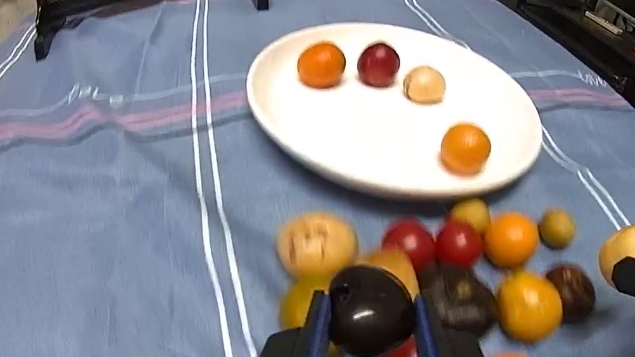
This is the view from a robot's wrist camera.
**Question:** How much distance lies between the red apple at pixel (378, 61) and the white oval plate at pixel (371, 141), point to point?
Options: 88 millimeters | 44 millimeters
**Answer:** 88 millimeters

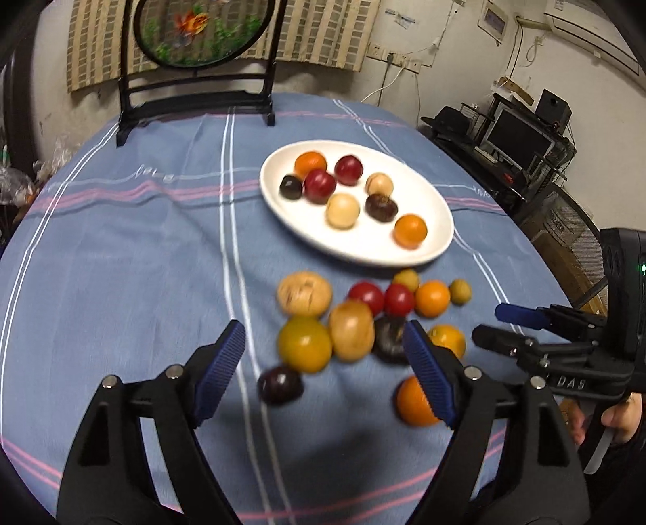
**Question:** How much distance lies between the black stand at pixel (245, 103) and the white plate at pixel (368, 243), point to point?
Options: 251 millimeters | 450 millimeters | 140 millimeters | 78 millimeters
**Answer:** 450 millimeters

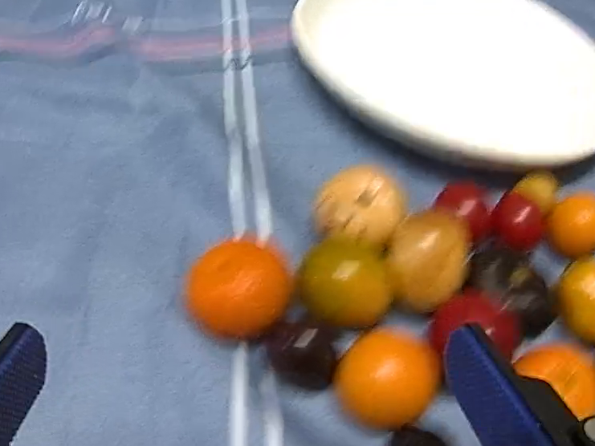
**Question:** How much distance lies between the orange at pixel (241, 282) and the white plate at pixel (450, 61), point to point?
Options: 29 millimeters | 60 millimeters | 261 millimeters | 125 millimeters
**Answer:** 261 millimeters

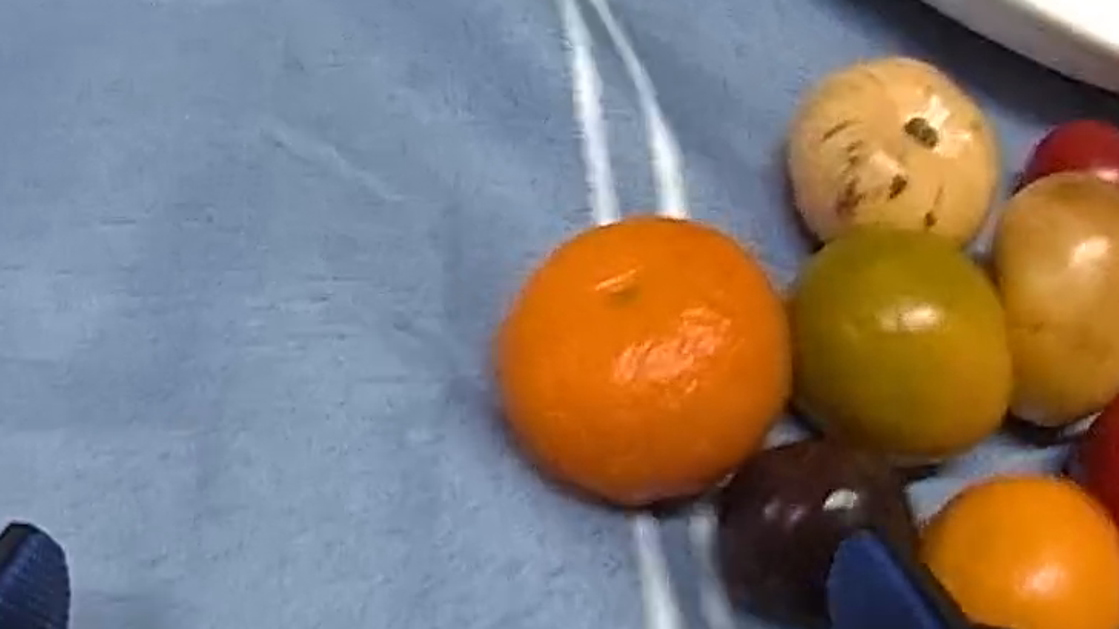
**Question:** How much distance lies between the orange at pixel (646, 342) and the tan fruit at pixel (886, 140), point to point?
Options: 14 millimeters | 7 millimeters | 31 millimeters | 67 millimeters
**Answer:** 67 millimeters

